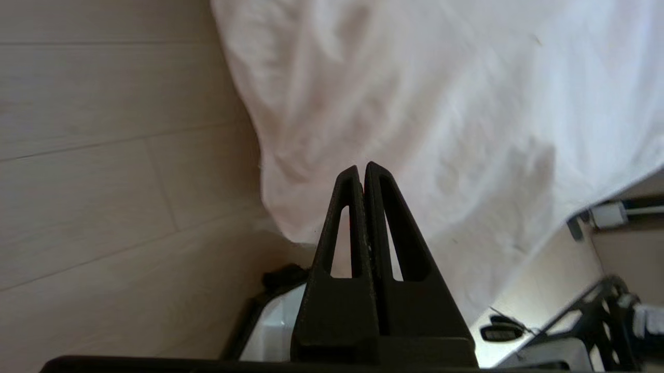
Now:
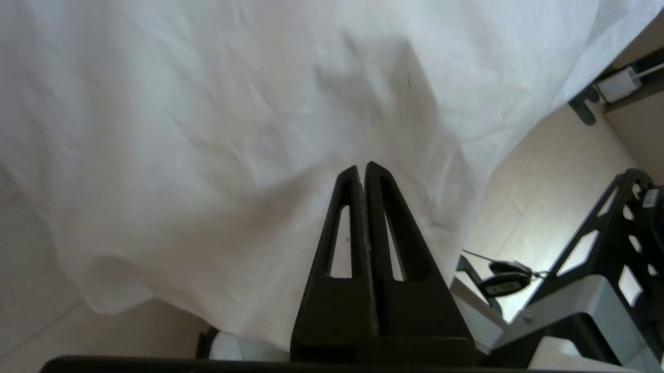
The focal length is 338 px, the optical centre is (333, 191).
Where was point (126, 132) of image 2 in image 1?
[416, 142]
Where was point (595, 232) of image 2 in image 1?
[579, 313]
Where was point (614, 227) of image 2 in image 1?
[594, 314]
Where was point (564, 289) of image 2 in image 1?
[552, 342]
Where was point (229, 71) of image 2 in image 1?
[470, 131]
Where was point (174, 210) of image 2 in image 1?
[410, 186]
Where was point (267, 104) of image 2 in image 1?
[481, 152]
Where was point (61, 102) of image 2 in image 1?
[390, 118]
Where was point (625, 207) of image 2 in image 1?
[604, 301]
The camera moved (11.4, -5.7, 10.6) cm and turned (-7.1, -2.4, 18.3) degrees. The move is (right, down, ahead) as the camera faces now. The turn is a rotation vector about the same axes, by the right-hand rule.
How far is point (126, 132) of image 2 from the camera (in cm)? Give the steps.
In image 1: (416, 142)
Lens distortion: small
Corrected for the turn = (416, 142) rotated by (7.1, 2.4, -18.3) degrees = (406, 71)
Shift in x = 406 − 126 = 280 px
Pixels from centre = 406 − 333 = 73 px
Depth = (focal length × move right − pixels from centre × move ahead) / shift = (338 × 11.4 − 73 × 10.6) / 280 = (3853.2 − 773.8) / 280 = 3079.4 / 280 = 11.0 cm
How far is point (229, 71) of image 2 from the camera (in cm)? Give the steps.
In image 1: (470, 131)
Lens distortion: small
Corrected for the turn = (470, 131) rotated by (7.1, 2.4, -18.3) degrees = (458, 41)
Shift in x = 458 − 229 = 229 px
Pixels from centre = 458 − 333 = 125 px
Depth = (focal length × move right − pixels from centre × move ahead) / shift = (338 × 11.4 − 125 × 10.6) / 229 = (3853.2 − 1325) / 229 = 2528.2 / 229 = 11.0 cm
